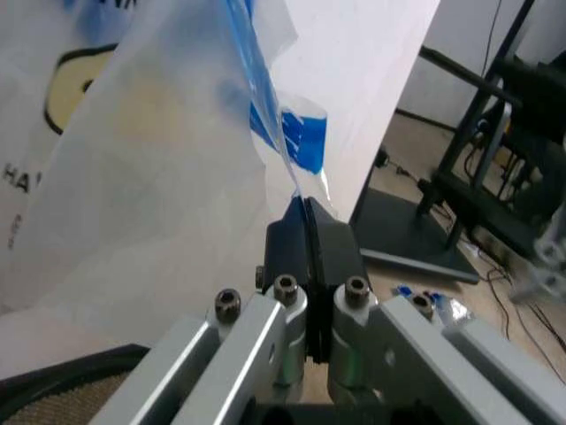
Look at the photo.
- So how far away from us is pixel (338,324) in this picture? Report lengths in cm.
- 8.8 cm.
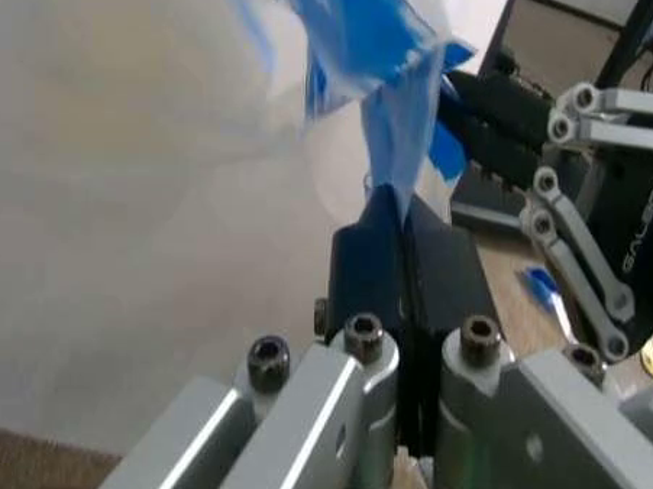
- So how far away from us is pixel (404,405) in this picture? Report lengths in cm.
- 10.0 cm.
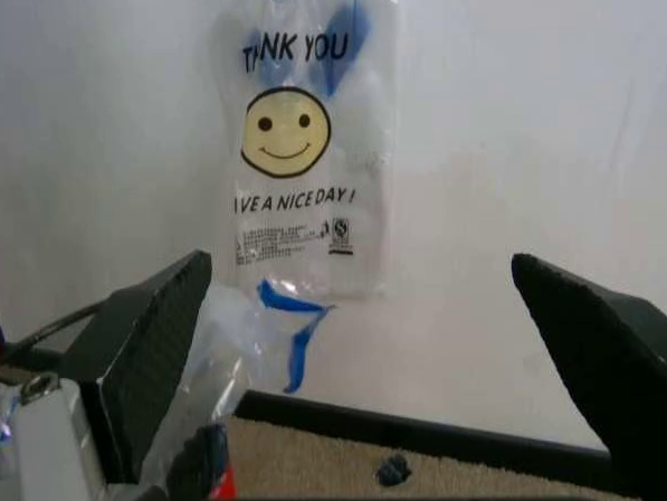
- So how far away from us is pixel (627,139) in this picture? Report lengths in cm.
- 42.3 cm.
